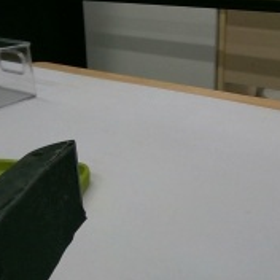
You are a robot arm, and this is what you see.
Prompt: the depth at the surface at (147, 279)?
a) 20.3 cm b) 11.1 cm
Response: a

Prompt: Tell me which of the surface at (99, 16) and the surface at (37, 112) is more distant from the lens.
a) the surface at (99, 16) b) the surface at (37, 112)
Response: a

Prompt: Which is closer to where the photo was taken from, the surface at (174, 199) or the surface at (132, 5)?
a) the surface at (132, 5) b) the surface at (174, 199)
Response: b

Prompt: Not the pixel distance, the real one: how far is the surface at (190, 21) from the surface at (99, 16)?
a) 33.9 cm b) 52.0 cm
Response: b

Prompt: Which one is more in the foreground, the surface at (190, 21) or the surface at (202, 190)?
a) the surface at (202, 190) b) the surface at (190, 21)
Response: a

